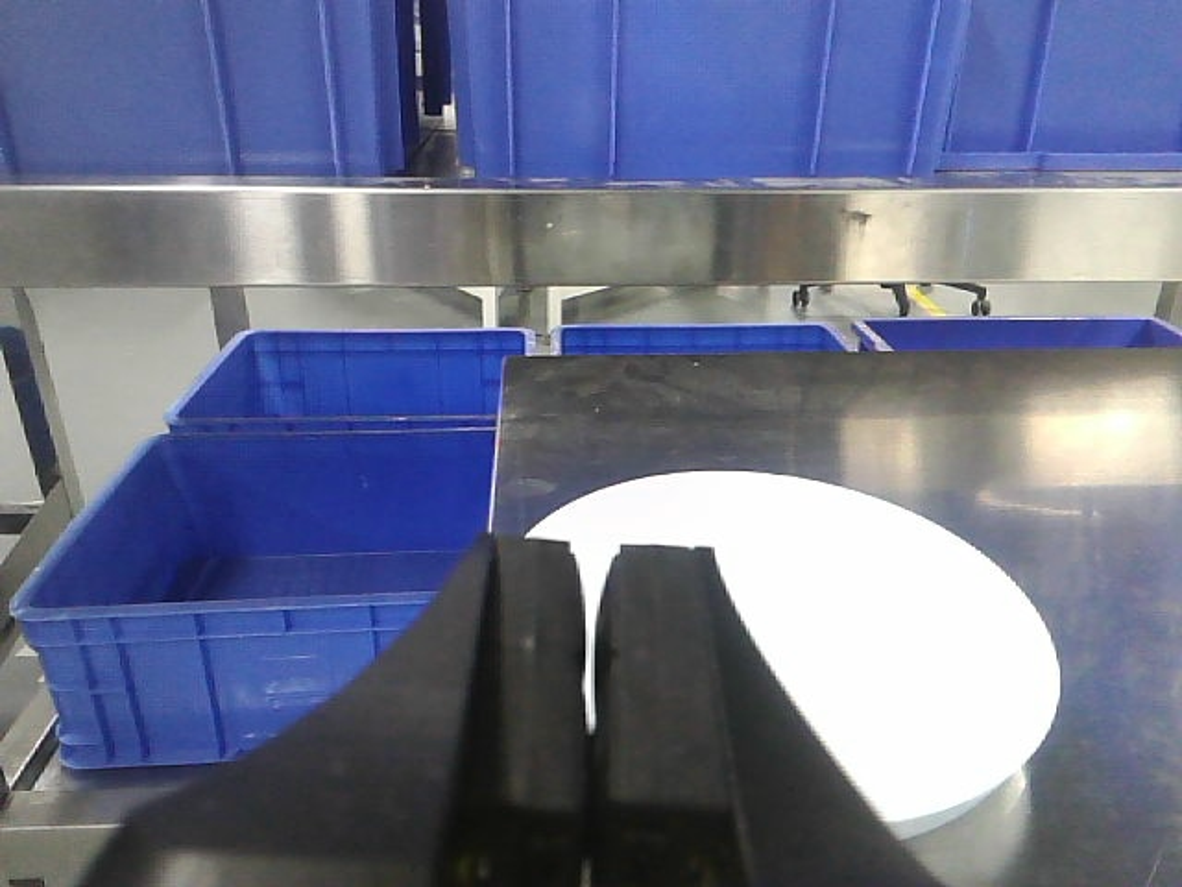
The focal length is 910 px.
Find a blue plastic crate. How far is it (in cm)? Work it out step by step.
Position in the image: (588, 87)
Edge pixels: (457, 89), (952, 89)
Span in the image = 952 − 457 = 495 px
True span ≈ 30.0 cm
Distance from the camera = focal length × true span ÷ span in the image = 910 × 30.0 ÷ 495 = 55.2 cm
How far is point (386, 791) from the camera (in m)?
0.065
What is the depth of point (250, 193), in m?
0.530
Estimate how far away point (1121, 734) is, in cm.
29.0
